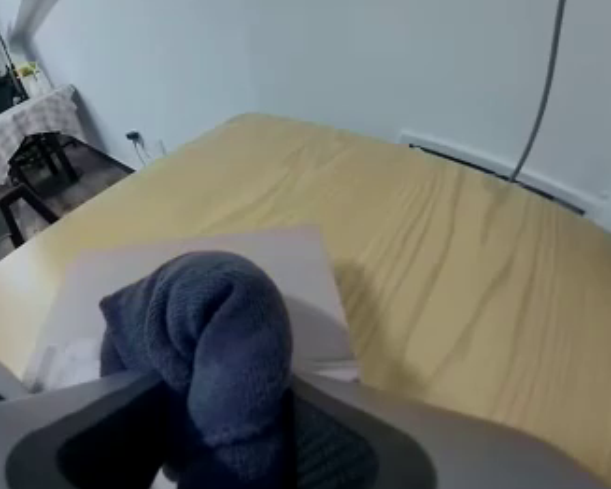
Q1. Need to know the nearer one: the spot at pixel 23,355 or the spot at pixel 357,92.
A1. the spot at pixel 23,355

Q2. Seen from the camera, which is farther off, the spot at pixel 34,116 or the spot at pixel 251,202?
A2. the spot at pixel 34,116

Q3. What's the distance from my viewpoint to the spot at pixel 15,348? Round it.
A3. about 14 cm

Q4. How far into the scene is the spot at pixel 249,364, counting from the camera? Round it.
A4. about 9 cm

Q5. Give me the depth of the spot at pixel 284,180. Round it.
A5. about 28 cm

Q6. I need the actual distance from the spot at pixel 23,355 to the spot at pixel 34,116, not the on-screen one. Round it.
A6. about 208 cm

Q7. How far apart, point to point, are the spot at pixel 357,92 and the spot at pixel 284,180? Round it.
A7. about 31 cm

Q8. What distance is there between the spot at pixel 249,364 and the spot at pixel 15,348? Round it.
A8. about 21 cm

